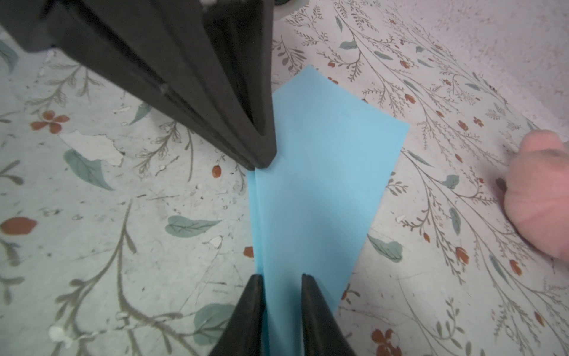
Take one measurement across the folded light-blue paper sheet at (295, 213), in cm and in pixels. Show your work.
Physical span ~ 8.0 cm
Endpoints: (248, 195), (365, 241)
Span in the image = sqrt((365 - 248)**2 + (241 - 195)**2) = 126 px
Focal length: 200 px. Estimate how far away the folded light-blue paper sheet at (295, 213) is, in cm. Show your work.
Depth = focal length * physical span / span in the image = 200 * 8.0 / 126 = 12.7 cm
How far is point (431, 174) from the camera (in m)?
0.18
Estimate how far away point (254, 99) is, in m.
0.09
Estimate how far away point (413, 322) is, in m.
0.11
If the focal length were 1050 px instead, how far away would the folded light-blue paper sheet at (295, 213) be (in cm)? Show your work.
Depth = focal length * physical span / span in the image = 1050 * 8.0 / 126 = 66.7 cm
